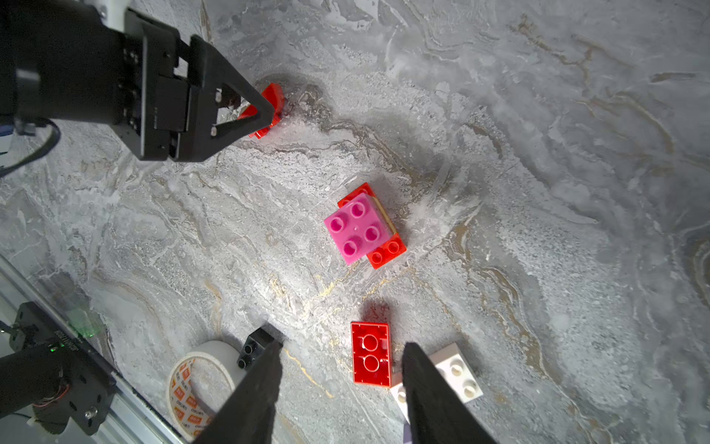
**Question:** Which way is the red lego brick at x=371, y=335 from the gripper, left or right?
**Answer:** Right!

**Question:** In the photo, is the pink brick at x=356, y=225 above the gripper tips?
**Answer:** Yes.

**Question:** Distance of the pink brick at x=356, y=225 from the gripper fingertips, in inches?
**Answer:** I'd put it at 3.0 inches.

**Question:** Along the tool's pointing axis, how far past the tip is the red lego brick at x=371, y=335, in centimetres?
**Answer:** Approx. 8.2 centimetres.

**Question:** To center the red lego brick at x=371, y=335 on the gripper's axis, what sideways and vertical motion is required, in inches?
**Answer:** Shift 0.8 inches to the right and 3.4 inches down.

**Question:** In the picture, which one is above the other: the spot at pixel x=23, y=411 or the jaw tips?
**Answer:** The jaw tips appear above the spot at pixel x=23, y=411 in the picture.

